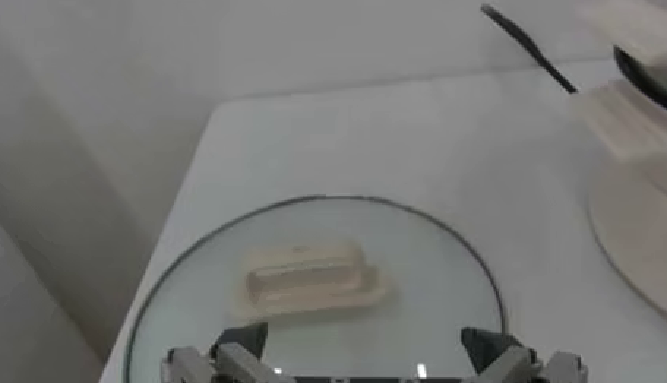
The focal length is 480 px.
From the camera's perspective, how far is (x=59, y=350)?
70.3cm

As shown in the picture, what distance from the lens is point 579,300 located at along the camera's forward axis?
35.0 cm

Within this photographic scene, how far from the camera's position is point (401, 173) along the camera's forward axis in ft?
1.64

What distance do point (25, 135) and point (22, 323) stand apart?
26.5 centimetres

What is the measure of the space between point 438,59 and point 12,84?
569 millimetres

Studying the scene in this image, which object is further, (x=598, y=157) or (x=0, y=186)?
(x=0, y=186)

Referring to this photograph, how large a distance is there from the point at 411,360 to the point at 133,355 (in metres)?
0.20

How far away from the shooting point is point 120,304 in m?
0.93

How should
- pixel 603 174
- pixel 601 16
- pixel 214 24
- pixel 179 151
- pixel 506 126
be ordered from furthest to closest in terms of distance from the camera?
pixel 179 151 → pixel 214 24 → pixel 506 126 → pixel 603 174 → pixel 601 16

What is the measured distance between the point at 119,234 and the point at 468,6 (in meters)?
0.65

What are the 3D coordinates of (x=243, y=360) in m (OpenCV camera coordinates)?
(-0.031, 0.059, 0.165)

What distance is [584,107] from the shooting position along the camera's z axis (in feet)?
1.06

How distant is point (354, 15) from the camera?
24.16 inches

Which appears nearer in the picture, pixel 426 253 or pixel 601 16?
pixel 601 16

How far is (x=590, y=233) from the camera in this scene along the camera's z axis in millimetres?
403

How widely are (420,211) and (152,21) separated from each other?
1.362ft

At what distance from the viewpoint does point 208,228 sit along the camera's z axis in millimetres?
457

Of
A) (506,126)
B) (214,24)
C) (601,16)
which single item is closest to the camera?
(601,16)

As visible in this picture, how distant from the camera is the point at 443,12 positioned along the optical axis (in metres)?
0.61

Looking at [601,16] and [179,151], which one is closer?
[601,16]

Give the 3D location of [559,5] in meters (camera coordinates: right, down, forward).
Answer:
(0.285, -0.234, 0.613)

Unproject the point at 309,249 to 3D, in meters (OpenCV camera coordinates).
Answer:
(-0.016, 0.039, 0.326)

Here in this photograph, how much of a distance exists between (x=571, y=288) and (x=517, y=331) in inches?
2.40
